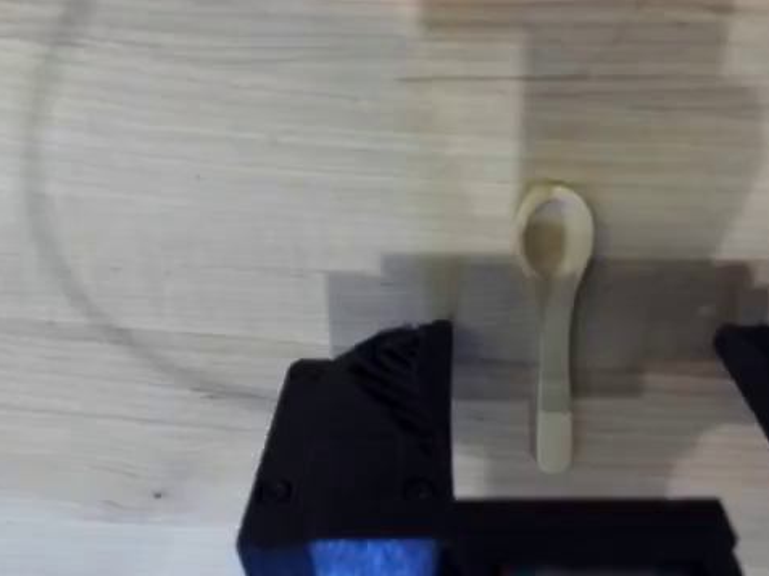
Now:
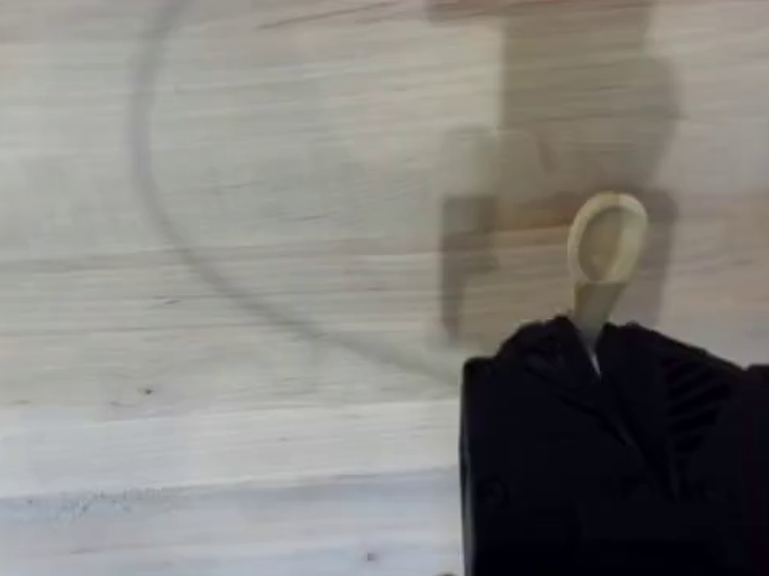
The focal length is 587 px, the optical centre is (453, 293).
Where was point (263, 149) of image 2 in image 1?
[373, 231]
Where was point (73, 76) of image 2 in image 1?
[128, 97]
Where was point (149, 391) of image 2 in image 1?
[157, 495]
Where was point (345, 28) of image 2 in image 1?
[524, 96]
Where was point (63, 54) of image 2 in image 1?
[120, 65]
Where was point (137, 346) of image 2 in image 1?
[151, 441]
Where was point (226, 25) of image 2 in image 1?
[360, 65]
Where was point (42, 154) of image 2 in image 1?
[66, 191]
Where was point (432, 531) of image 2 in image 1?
out of view
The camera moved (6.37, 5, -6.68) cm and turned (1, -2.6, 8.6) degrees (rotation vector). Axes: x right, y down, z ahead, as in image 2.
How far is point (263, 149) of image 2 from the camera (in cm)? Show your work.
In image 1: (373, 231)
Lens distortion: small
With the camera's turn undone = (373, 231) rotated by (-1, 2.6, -8.6) degrees = (392, 252)
Disparity in x = 392 - 263 = 129 px
Pixels from centre = 392 - 453 = -61 px
Depth = (focal length * move right - pixels from centre * move ahead) / disparity = (587 * 6.37 - (-61) * (-6.68)) / 129 = (3739.19 - 407.48) / 129 = 3331.71 / 129 = 25.8 cm
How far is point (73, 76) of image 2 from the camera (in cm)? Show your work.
In image 1: (128, 97)
Lens distortion: small
With the camera's turn undone = (128, 97) rotated by (-1, 2.6, -8.6) degrees = (139, 160)
Disparity in y = 160 - 76 = 84 px
Pixels from centre = 160 - 293 = -133 px
Depth = (focal length * move down - pixels from centre * move ahead) / disparity = (587 * 5 - (-133) * (-6.68)) / 84 = (2935 - 888.44) / 84 = 2046.56 / 84 = 24.4 cm
